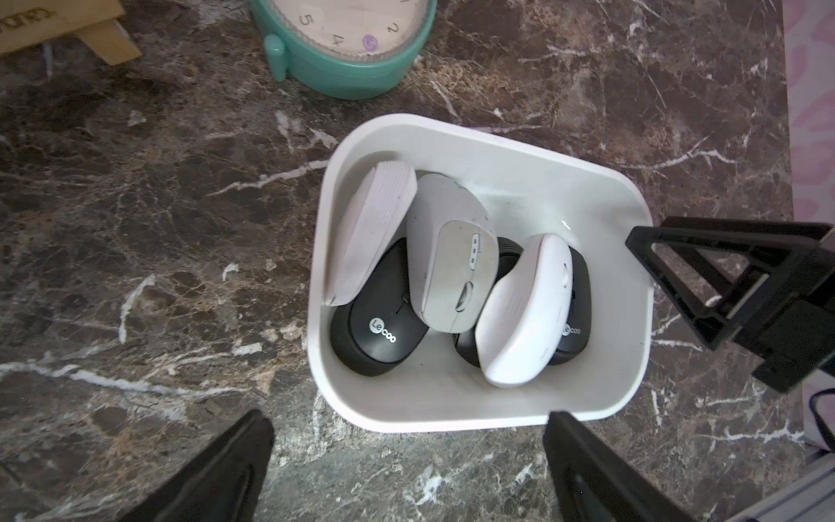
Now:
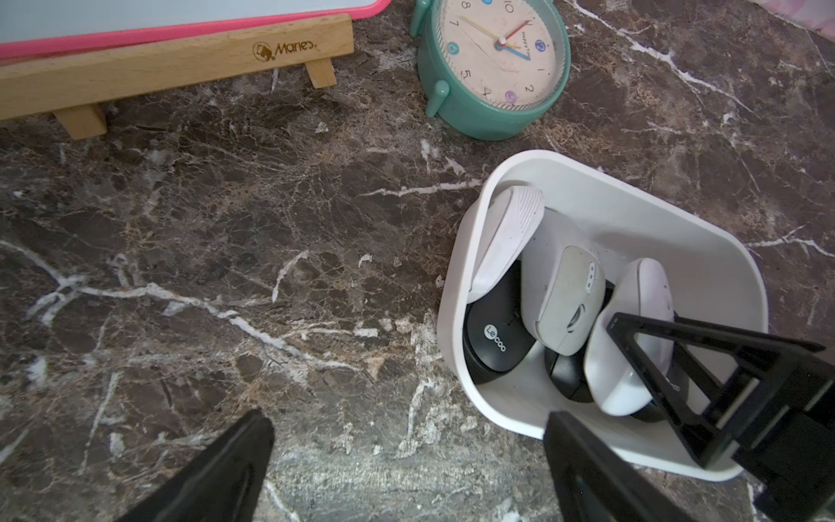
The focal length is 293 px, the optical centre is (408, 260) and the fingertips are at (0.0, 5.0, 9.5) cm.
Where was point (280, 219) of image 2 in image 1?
[107, 245]
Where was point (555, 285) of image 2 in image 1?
[434, 270]
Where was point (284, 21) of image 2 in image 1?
out of view
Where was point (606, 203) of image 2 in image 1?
[490, 160]
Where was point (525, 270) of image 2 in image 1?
[410, 252]
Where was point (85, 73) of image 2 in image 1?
out of view
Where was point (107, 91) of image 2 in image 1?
out of view
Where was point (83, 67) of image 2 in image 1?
out of view
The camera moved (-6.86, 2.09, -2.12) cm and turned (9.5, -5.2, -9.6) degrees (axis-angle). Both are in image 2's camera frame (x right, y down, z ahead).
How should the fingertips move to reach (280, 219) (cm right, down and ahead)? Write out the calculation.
In image 1: (107, 245)
Lens distortion: small
Corrected for the turn = (107, 245) rotated by (-9.5, 5.2, 9.6) degrees = (161, 249)
Disparity in x = 161 - 280 = -119 px
Pixels from centre = 161 - 408 = -247 px
Depth = (focal length * move right - pixels from centre * move ahead) / disparity = (293 * (-6.86) - (-247) * (-2.12)) / (-119) = (-2009.98 - 523.64) / (-119) = -2533.62 / (-119) = 21.3 cm
Right of the camera ≈ -9.3 cm
Down from the camera ≈ -2.8 cm
Offset = (right, down, depth) - fingertips = (-9.3, -2.8, 21.3) - (0.0, 5.0, 9.5) = (-9.3, -7.8, 11.8) cm
Would the fingertips close on that exact spot? no
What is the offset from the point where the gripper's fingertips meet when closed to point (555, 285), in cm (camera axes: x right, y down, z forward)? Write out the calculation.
In image 1: (434, 270)
Lens distortion: small
Corrected for the turn = (434, 270) rotated by (-9.5, 5.2, 9.6) degrees = (456, 326)
Disparity in x = 456 - 555 = -99 px
Pixels from centre = 456 - 408 = 48 px
Depth = (focal length * move right - pixels from centre * move ahead) / disparity = (293 * (-6.86) - 48 * (-2.12)) / (-99) = (-2009.98 - (-101.76)) / (-99) = -1908.22 / (-99) = 19.3 cm
Right of the camera = (x - centre x) * depth / focal length = (555 - 408) * 19.3 / 293 = 9.7 cm
Down from the camera = (y - centre y) * depth / focal length = (285 - 260) * 19.3 / 293 = 1.6 cm
Offset = (right, down, depth) - fingertips = (9.7, 1.6, 19.3) - (0.0, 5.0, 9.5) = (9.7, -3.4, 9.8) cm
Would the fingertips close on that exact spot? no
